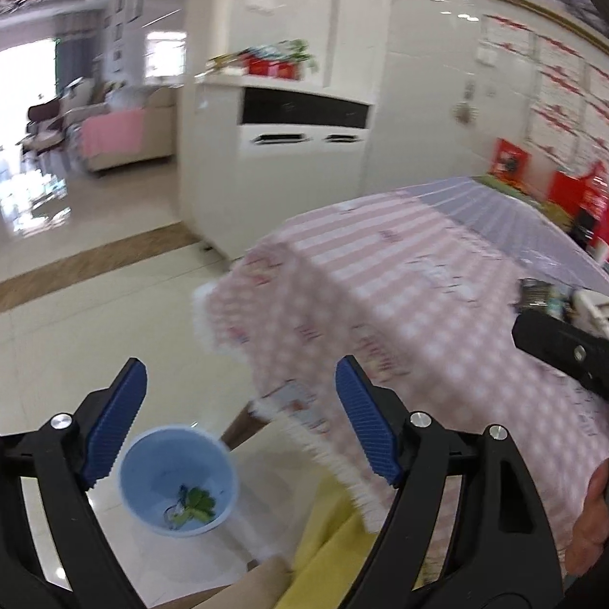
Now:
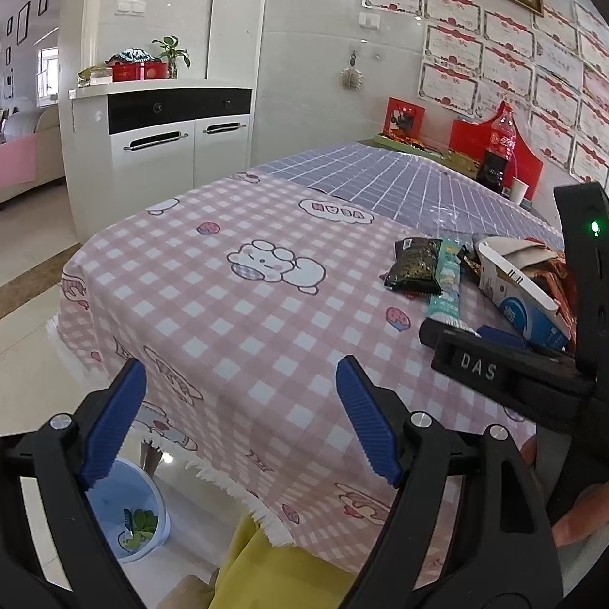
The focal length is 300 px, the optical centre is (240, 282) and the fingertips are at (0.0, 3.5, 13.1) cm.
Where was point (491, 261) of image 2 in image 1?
[586, 308]
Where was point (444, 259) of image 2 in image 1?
[551, 301]
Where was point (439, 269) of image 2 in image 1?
[548, 308]
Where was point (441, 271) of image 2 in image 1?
[548, 309]
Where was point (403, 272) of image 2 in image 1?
[528, 304]
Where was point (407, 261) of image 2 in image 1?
[530, 297]
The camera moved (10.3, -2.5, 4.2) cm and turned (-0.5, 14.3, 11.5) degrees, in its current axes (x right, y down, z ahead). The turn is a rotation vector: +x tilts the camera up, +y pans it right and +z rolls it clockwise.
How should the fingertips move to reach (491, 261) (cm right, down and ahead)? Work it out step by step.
Match in image 1: (586, 308)
Lens distortion: too large to triangulate
Depth by eye ~ 17.8 cm
Right of the camera ~ 20.3 cm
Down from the camera ~ -1.7 cm
From the fingertips = (right, down, depth) - fingertips = (20.3, -1.7, 17.8) - (0.0, 3.5, 13.1) = (20.3, -5.2, 4.7) cm
Between the fingers? no
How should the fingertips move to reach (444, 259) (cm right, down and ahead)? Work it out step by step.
Match in image 1: (551, 301)
Lens distortion: too large to triangulate
Depth by eye ~ 26.4 cm
Right of the camera ~ 21.6 cm
Down from the camera ~ -2.5 cm
From the fingertips = (right, down, depth) - fingertips = (21.6, -2.5, 26.4) - (0.0, 3.5, 13.1) = (21.6, -6.0, 13.3) cm
Between the fingers? no
